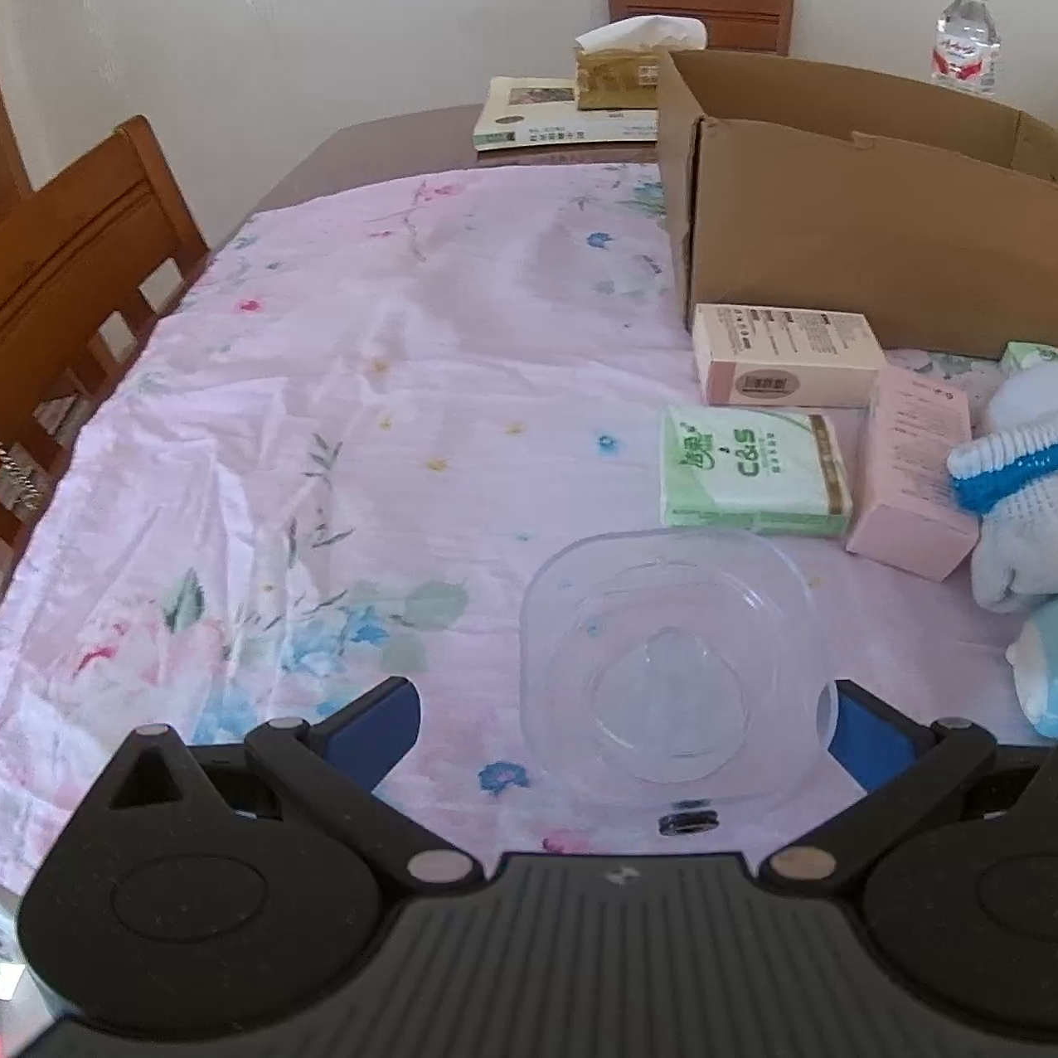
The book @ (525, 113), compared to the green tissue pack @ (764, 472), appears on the left side in the image.
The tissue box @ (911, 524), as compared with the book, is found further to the right in the image.
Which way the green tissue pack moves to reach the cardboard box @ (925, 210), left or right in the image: right.
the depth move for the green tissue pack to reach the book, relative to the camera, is farther
